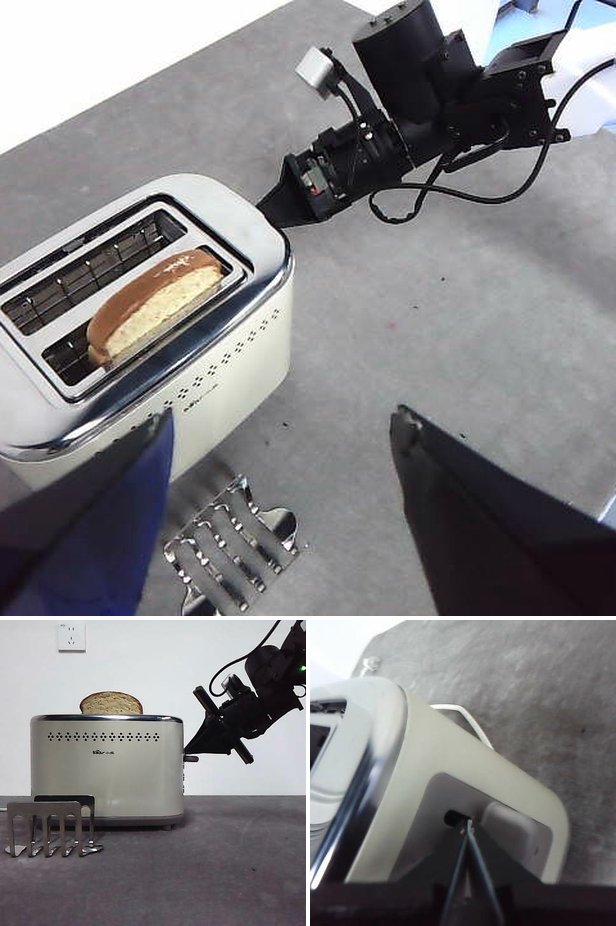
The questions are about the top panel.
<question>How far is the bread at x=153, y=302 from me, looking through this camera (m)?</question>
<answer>0.369</answer>
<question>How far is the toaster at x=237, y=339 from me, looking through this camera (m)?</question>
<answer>0.420</answer>
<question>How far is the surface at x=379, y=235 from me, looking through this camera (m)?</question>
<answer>0.703</answer>
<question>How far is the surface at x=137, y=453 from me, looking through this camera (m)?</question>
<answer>0.104</answer>
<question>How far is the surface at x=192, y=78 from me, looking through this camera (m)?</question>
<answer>0.857</answer>
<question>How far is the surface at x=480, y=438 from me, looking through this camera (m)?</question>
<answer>0.555</answer>
